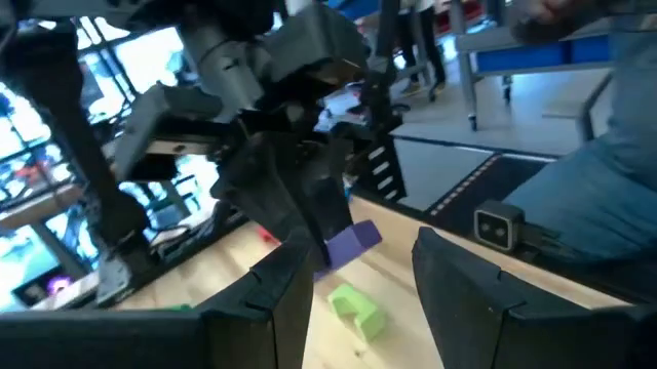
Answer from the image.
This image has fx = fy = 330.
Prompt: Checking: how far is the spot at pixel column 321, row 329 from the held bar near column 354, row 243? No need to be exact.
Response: About 23 cm, straight-line.

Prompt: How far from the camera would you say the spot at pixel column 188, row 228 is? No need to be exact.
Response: 66 cm or so.

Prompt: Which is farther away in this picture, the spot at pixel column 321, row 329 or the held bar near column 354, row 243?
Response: The spot at pixel column 321, row 329 is deeper.

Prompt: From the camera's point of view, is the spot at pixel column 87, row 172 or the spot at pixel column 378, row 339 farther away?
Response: The spot at pixel column 87, row 172 sits farther back.

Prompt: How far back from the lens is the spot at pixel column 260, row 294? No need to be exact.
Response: It's 6 cm away.

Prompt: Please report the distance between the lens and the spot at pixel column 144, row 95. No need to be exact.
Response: 15 cm, roughly.

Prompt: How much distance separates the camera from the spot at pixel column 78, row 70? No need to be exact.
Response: Depth: 42 cm.

